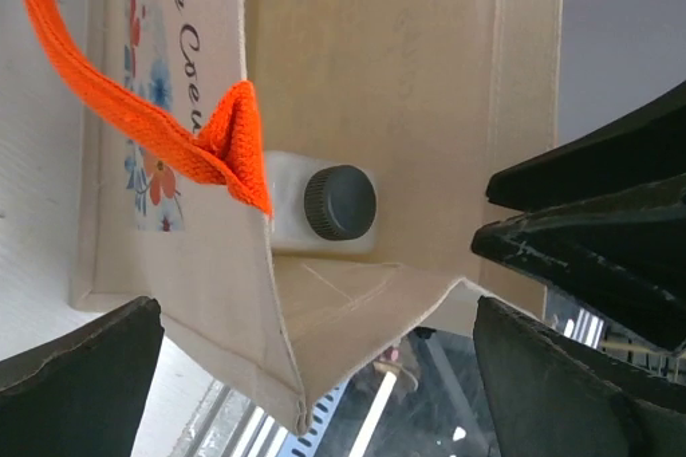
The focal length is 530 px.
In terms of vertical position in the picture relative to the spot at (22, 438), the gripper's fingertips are further up.
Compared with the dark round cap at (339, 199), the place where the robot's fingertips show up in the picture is lower.
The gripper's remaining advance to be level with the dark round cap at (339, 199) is 8.7 cm.
